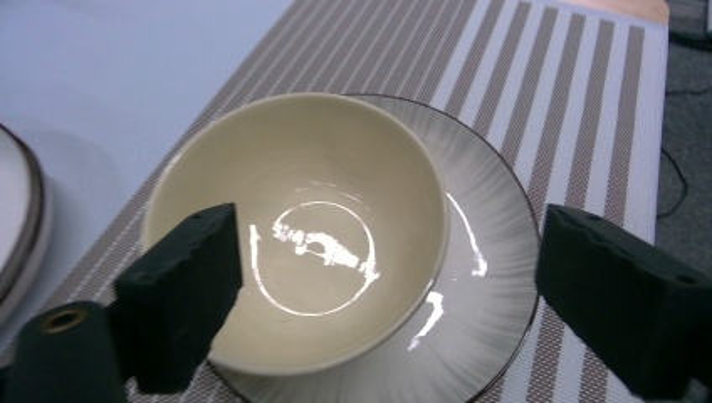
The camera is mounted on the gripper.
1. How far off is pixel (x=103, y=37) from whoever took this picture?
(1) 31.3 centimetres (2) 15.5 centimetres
(1) 31.3 centimetres
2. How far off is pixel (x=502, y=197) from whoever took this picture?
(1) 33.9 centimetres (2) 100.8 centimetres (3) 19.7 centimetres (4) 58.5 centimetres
(3) 19.7 centimetres
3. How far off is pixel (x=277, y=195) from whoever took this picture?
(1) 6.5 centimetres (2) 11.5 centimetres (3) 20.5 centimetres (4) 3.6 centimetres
(3) 20.5 centimetres
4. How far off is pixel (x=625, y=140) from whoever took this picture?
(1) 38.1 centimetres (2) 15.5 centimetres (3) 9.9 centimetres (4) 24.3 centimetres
(4) 24.3 centimetres
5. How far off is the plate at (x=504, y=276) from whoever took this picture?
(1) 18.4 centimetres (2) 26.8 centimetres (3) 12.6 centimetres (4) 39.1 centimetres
(1) 18.4 centimetres
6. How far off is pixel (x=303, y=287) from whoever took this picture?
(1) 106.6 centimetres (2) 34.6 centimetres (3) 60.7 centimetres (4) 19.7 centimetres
(4) 19.7 centimetres
